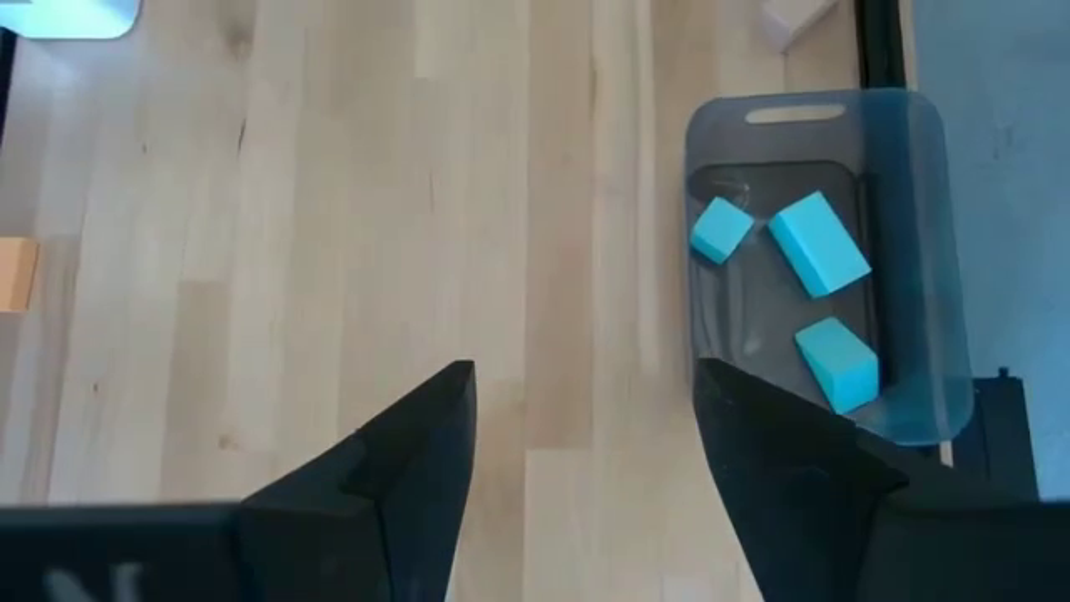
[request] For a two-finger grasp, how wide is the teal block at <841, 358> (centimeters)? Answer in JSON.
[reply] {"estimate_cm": 3.7}
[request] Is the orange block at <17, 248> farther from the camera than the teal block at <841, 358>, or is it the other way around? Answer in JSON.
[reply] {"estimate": "orange block"}
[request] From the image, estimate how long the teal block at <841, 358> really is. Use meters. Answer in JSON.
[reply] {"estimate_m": 0.059}
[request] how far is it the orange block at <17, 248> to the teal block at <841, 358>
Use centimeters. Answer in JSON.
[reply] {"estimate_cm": 64.1}
